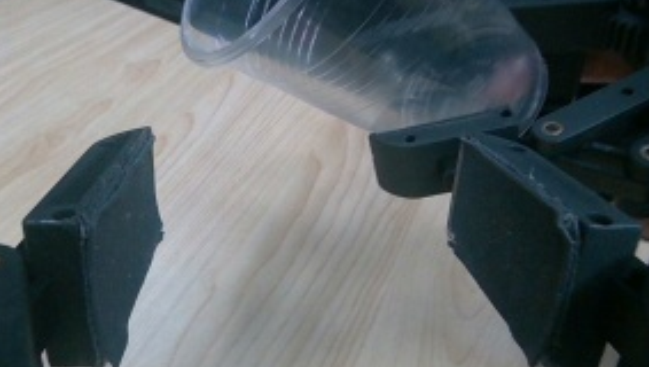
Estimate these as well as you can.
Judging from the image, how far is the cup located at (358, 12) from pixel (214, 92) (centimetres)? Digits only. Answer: 30.4
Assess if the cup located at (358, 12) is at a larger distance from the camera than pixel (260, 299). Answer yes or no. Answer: no
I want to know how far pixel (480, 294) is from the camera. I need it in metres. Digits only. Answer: 0.312
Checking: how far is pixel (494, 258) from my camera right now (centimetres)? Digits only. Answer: 9.2
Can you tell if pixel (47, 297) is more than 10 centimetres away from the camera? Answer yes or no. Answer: no
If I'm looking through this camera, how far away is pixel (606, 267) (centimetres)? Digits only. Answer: 7.4
